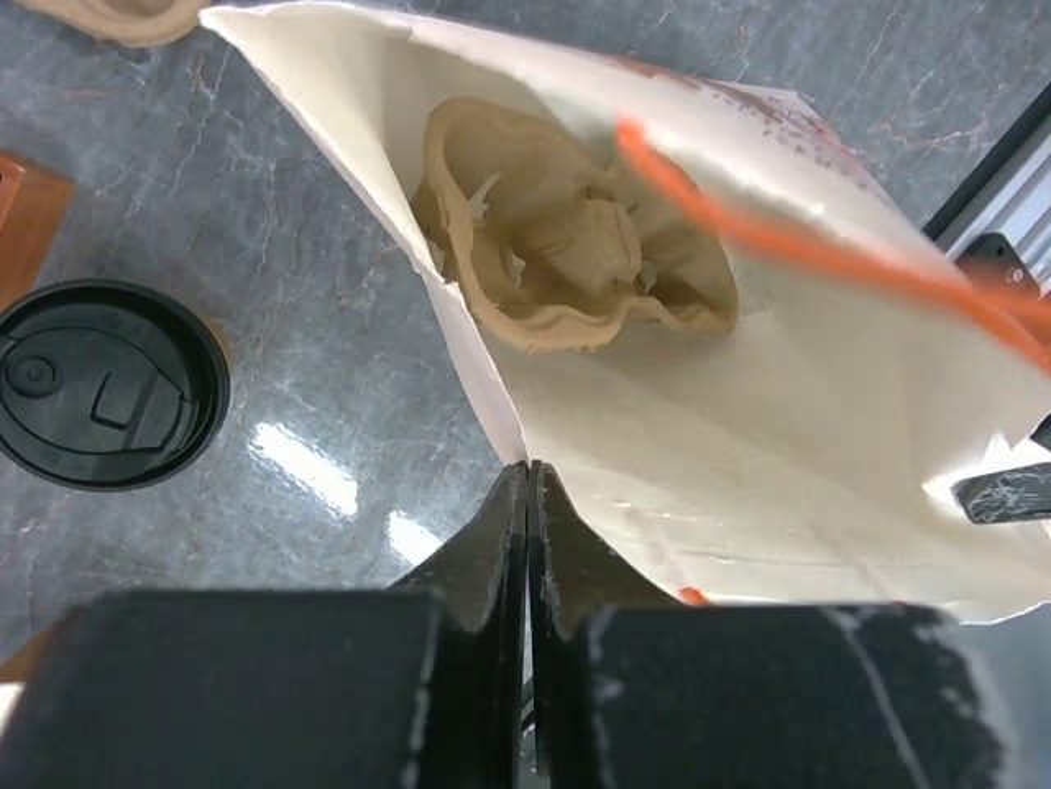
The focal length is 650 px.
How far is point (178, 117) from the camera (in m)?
0.33
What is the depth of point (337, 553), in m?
0.39
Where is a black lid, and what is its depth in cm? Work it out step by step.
Position in the image: (115, 377)
Endpoints: (114, 281), (114, 489)
Apparent size = 489 - 281 = 208 px
True size ≈ 8.3 cm
Distance from the camera = focal length × true size / apparent size = 650 × 8.3 / 208 = 25.9 cm
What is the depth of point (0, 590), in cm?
34.9
